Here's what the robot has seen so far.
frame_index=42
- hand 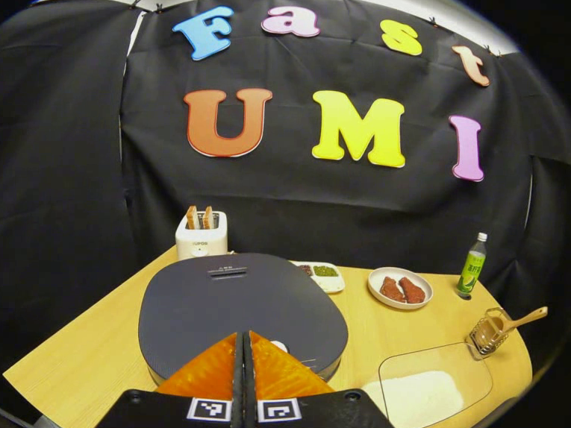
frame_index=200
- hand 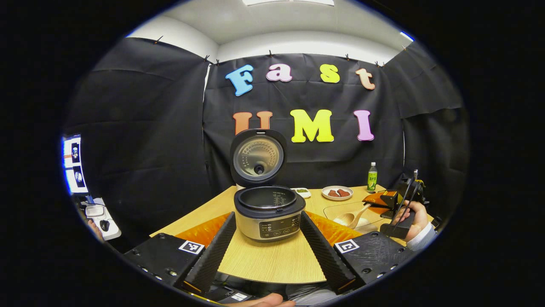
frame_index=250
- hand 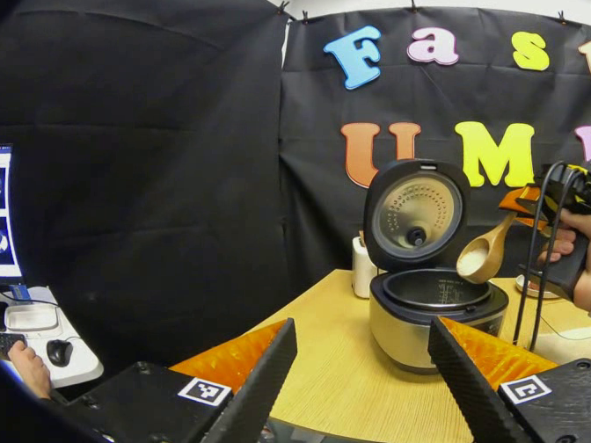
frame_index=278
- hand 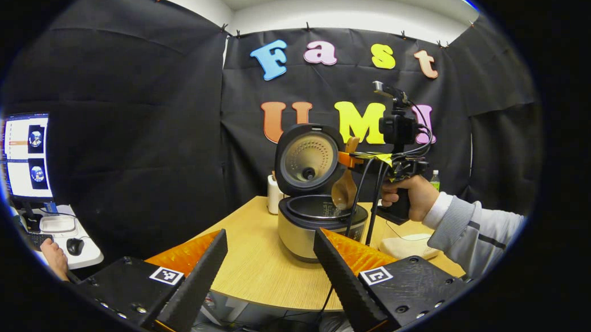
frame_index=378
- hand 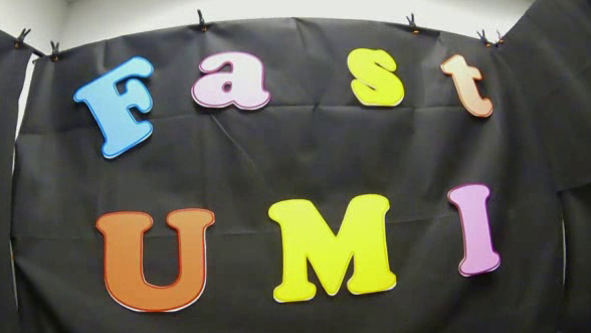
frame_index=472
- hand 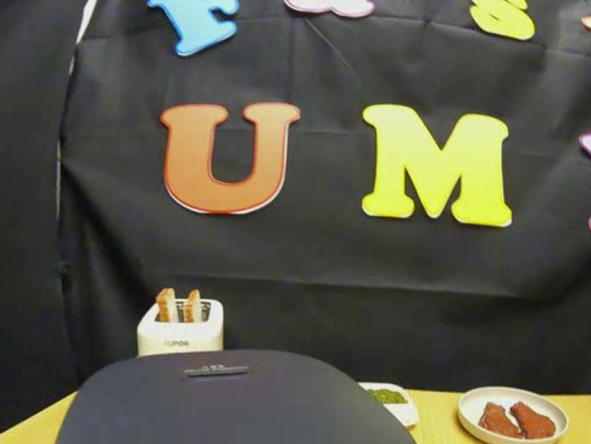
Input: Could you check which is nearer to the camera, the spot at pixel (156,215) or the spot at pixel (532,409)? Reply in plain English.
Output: The spot at pixel (532,409) is nearer.
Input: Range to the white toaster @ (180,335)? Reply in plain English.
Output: That's 47.6 cm.
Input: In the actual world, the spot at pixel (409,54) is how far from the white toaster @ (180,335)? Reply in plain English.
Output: I get 82.6 cm.
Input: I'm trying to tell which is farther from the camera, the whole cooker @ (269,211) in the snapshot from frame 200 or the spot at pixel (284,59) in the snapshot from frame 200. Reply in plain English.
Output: The spot at pixel (284,59) in the snapshot from frame 200, by depth.
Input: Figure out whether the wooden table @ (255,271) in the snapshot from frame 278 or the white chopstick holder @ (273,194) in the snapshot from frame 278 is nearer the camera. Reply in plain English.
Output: The wooden table is in front.
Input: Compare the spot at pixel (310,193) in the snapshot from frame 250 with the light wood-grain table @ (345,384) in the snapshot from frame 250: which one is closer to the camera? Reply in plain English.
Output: Should be the light wood-grain table @ (345,384) in the snapshot from frame 250.
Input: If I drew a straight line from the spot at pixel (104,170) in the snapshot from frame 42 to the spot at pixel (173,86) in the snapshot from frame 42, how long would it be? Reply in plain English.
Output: approx 43.5 cm
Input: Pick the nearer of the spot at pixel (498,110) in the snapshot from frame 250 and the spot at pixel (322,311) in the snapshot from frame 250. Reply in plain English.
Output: The spot at pixel (322,311) in the snapshot from frame 250 is nearer the lens.
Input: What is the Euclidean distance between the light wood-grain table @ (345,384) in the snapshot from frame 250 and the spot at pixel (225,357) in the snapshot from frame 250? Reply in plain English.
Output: ~34.9 cm
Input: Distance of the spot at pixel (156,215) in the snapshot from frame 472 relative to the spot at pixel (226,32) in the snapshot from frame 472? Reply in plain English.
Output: They're about 54.4 cm apart.
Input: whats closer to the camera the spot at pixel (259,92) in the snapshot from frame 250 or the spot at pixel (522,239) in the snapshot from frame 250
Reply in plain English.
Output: the spot at pixel (522,239) in the snapshot from frame 250
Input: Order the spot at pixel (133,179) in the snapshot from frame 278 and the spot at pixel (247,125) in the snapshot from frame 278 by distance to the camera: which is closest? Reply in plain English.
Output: The spot at pixel (133,179) in the snapshot from frame 278 is closer to the camera.
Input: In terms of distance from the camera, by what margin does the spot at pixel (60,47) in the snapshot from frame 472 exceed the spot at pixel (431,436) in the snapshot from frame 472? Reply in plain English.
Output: Depth difference is 36.4 cm.
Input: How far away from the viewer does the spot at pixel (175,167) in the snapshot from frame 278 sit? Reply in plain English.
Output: The depth is 78.4 cm.
